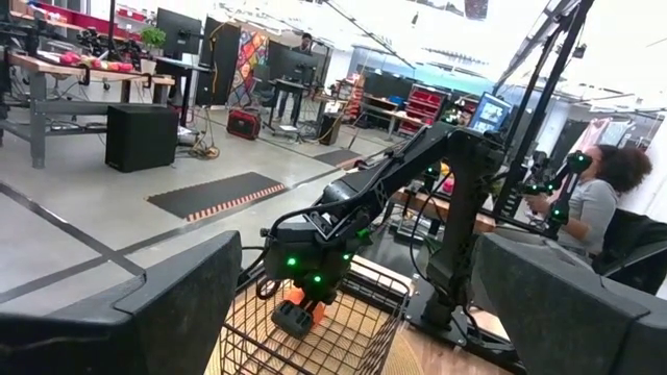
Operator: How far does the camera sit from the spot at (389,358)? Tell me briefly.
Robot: Approximately 0.58 m.
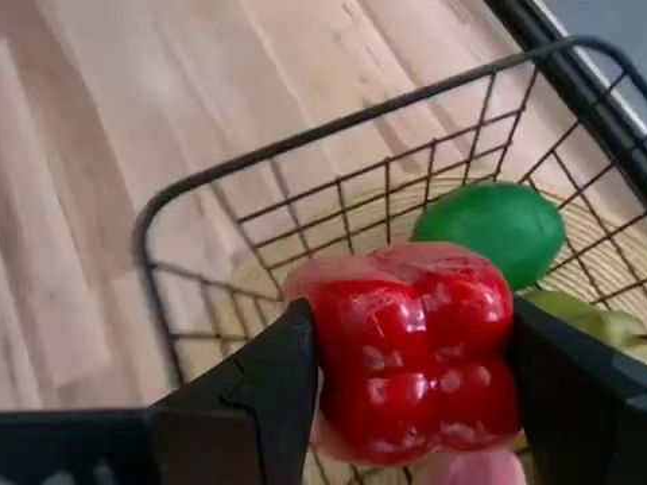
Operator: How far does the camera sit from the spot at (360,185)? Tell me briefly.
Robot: Approximately 0.31 m.
